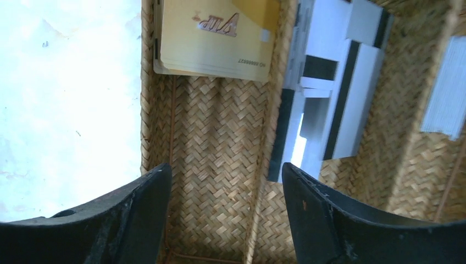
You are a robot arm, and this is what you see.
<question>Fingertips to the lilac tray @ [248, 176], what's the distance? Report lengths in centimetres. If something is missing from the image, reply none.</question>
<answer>none</answer>
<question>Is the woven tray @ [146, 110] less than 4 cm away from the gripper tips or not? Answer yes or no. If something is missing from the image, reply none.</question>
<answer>no</answer>
